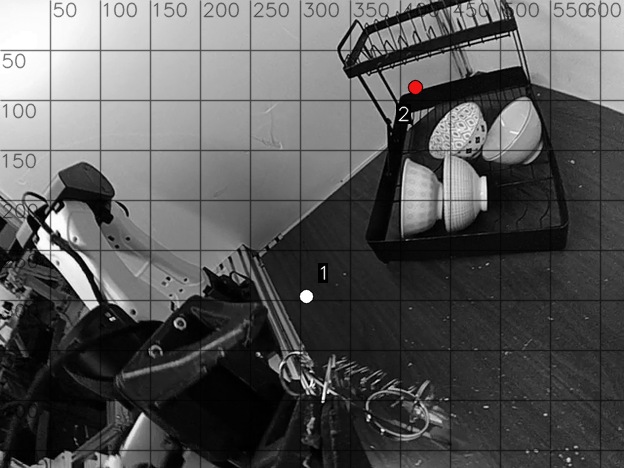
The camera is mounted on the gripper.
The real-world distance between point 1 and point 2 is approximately 55.0 cm.
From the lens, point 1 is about 56.8 cm away.
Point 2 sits 72.4 cm from the camera.
